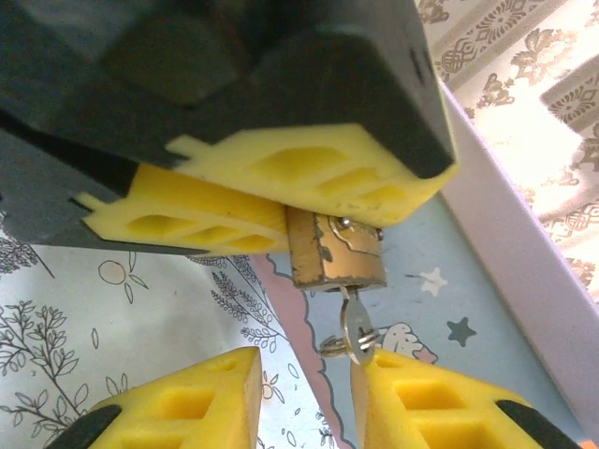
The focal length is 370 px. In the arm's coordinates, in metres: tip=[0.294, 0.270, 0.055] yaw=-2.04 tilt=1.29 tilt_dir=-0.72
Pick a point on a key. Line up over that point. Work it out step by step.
Key: pixel (357, 329)
Going straight down, the gripper lands at: (306, 363)
Gap right in the picture ≈ -0.005 m (as if seen from straight overhead; perspective puts the point's pixel right of the landing spot)
Gap up in the picture ≈ -0.001 m
Picture right, in the arm's axes = (cos(yaw), sin(yaw)) = (cos(-2.04), sin(-2.04)) = (-0.452, -0.892)
Picture up, in the arm's axes = (-sin(yaw), cos(yaw)) = (0.892, -0.452)
Move = gap right · picture right + gap up · picture up = -0.005 · (-0.452, -0.892) + (-0.001) · (0.892, -0.452) = (0.001, 0.005) m
Target = tip + move = (0.294, 0.270) + (0.001, 0.005) = (0.295, 0.275) m
Distance to move = √(0.001² + 0.005²) = 0.005 m
Lined up before the move (within 0.02 m)? 0.005 < 0.02, so yes
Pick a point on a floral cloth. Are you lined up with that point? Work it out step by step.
Floral cloth: pixel (112, 309)
Going straight down, the gripper lands at: (306, 363)
Gap right in the picture ≈ -0.042 m
Gap up in the picture ≈ 0.020 m
Picture right, in the arm's axes = (cos(yaw), sin(yaw)) = (cos(-2.04), sin(-2.04)) = (-0.452, -0.892)
Picture up, in the arm's axes = (-sin(yaw), cos(yaw)) = (0.892, -0.452)
Move = gap right · picture right + gap up · picture up = -0.042 · (-0.452, -0.892) + 0.020 · (0.892, -0.452) = (0.037, 0.028) m
Target = tip + move = (0.294, 0.270) + (0.037, 0.028) = (0.331, 0.298) m
Distance to move = √(0.037² + 0.028²) = 0.046 m
Lined up (within 0.02 m)? 0.046 ≥ 0.02, so no
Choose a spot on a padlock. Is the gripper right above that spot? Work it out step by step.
Padlock: pixel (335, 251)
Going straight down, the gripper lands at: (306, 363)
Gap right in the picture ≈ -0.020 m (as if seen from straight overhead; perspective puts the point's pixel right of the landing spot)
Gap up in the picture ≈ 0.007 m
Picture right, in the arm's axes = (cos(yaw), sin(yaw)) = (cos(-2.04), sin(-2.04)) = (-0.452, -0.892)
Picture up, in the arm's axes = (-sin(yaw), cos(yaw)) = (0.892, -0.452)
Move = gap right · picture right + gap up · picture up = -0.020 · (-0.452, -0.892) + 0.007 · (0.892, -0.452) = (0.015, 0.015) m
Target = tip + move = (0.294, 0.270) + (0.015, 0.015) = (0.309, 0.285) m
Distance to move = √(0.015² + 0.015²) = 0.021 m
Lined up (within 0.02 m)? 0.021 ≥ 0.02, so no
